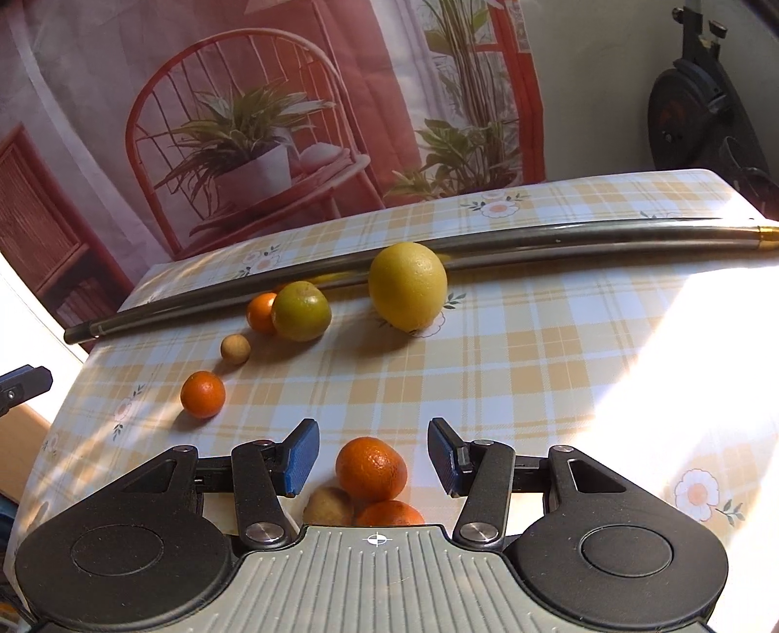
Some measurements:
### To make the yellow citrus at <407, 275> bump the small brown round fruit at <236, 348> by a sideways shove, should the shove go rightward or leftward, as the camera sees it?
Leftward.

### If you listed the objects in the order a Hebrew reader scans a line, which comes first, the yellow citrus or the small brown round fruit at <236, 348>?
The yellow citrus.

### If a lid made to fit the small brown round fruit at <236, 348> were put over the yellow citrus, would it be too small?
Yes.

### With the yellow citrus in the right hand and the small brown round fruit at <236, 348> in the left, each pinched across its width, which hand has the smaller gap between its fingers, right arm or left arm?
Left arm.

